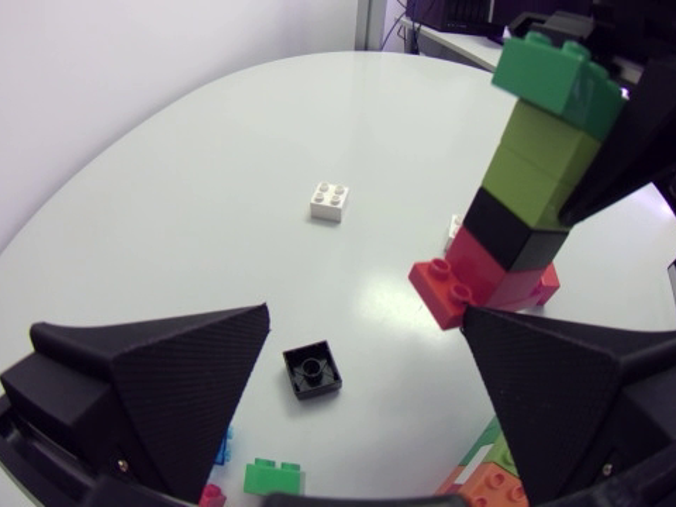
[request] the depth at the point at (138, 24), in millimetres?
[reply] 362 millimetres
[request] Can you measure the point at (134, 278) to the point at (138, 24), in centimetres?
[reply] 44.6 centimetres
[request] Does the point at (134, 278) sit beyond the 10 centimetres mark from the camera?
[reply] yes
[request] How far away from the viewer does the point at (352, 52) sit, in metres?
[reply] 0.668 metres
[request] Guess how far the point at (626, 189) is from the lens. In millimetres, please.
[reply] 82 millimetres
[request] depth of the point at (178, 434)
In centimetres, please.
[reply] 5.6 centimetres
